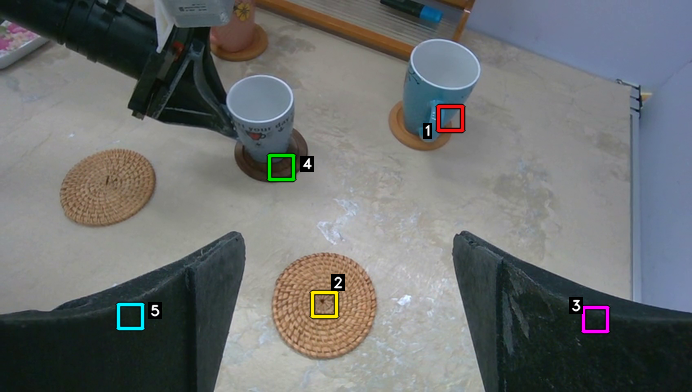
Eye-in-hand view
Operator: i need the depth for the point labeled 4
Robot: 17.0 inches
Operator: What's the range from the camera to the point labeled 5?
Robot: 2.9 inches
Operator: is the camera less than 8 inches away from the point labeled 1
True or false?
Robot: false
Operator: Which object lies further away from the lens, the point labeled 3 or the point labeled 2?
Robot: the point labeled 2
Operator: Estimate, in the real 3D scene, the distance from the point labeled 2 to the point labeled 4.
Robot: 6.8 inches
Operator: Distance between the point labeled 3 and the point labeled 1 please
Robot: 15.4 inches
